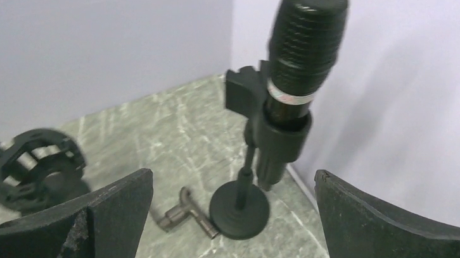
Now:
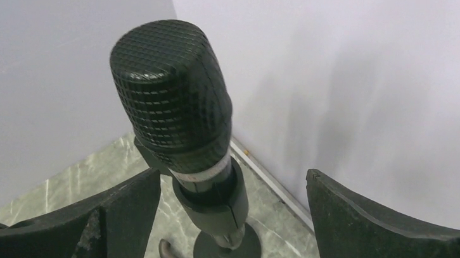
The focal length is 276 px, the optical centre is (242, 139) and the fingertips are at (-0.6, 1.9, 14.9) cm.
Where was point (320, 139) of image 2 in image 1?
[346, 126]
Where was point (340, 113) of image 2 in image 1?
[373, 101]
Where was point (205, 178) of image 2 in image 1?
[295, 103]
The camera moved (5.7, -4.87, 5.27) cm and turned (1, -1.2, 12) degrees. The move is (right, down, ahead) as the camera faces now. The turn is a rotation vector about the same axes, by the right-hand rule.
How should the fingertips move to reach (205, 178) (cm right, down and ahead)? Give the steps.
Same point in image 1: (295, 103)
Lens distortion: small
Corrected for the turn = (295, 103) rotated by (-1, 1.2, -12) degrees = (293, 97)
Shift in x = 293 - 205 = 88 px
Pixels from centre = 293 - 242 = 51 px
Depth = (focal length * move right - pixels from centre * move ahead) / shift = (276 * 5.7 - 51 * 5.27) / 88 = (1573.2 - 268.77) / 88 = 1304.43 / 88 = 14.8 cm
Right of the camera = (x - centre x) * depth / focal length = (205 - 242) * 14.8 / 276 = -2.0 cm
Down from the camera = (y - centre y) * depth / focal length = (178 - 139) * 14.8 / 276 = 2.1 cm
From the fingertips = (right, down, depth) - fingertips = (-2.0, 2.1, 14.8) - (-0.6, 1.9, 14.9) = (-1.4, 0.2, -0.1) cm
Between the fingers? yes
